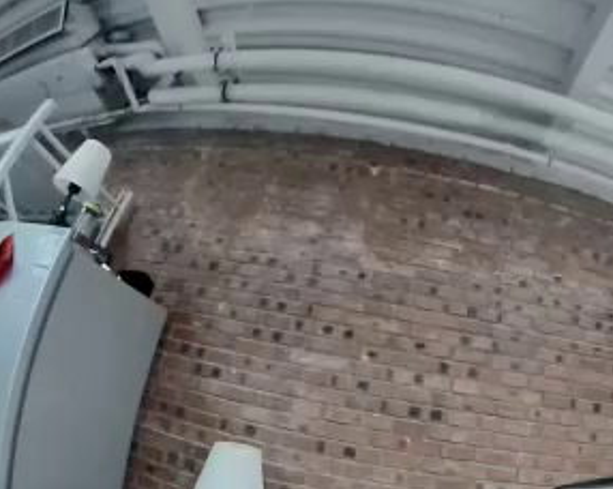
### Distance of the spot at pixel (466, 449) from the lens? In cm, please.
84.2 cm

### Roughly how much farther back than the spot at pixel (408, 327) is the spot at pixel (290, 221)? In cm, please.
35.2 cm

### Out of the spot at pixel (305, 84) and the spot at pixel (153, 187), which is closer in?
the spot at pixel (305, 84)

### Please report the distance between the lens and the spot at pixel (185, 423). In cm, please.
111.8 cm

### How far away does the spot at pixel (193, 472) sit from the point where this was shot? In cm, please.
101.8 cm

### how far is it the spot at pixel (305, 84) to the spot at pixel (466, 449)
In cm, please.
164.8 cm

